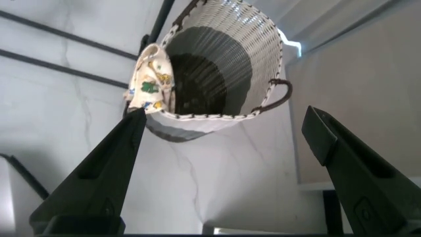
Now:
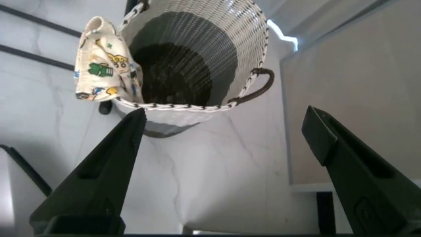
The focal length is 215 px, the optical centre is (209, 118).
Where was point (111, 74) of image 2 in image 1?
[157, 90]
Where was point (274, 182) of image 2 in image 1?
[284, 181]
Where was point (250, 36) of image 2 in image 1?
[264, 47]
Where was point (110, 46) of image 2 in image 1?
[159, 67]
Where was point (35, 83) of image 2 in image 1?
[66, 94]
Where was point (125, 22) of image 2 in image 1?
[164, 42]
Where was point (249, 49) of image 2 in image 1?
[263, 60]
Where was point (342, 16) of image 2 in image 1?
[344, 23]
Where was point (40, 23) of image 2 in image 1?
[68, 37]
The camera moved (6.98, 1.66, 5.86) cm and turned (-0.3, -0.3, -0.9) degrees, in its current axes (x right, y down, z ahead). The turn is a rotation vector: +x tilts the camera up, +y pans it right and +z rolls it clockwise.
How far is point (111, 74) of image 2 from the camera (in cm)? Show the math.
In image 1: (157, 90)
Lens distortion: small
With the camera's turn undone = (157, 90) rotated by (0.3, 0.3, 0.9) degrees = (159, 88)
Parallax in x = 159 − 111 = 48 px
Pixels from centre = 159 − 209 = -50 px
Depth = (focal length × move right − pixels from centre × move ahead) / parallax = (215 × 6.98 − (-50) × 5.86) / 48 = (1500.7 − (-293)) / 48 = 1793.7 / 48 = 37.4 cm
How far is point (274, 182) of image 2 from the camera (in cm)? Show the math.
In image 1: (284, 181)
Lens distortion: small
With the camera's turn undone = (284, 181) rotated by (0.3, 0.3, 0.9) degrees = (284, 181)
Parallax in x = 284 − 274 = 10 px
Pixels from centre = 284 − 209 = 75 px
Depth = (focal length × move right − pixels from centre × move ahead) / parallax = (215 × 6.98 − 75 × 5.86) / 10 = (1500.7 − 439.5) / 10 = 1061.2 / 10 = 106.1 cm
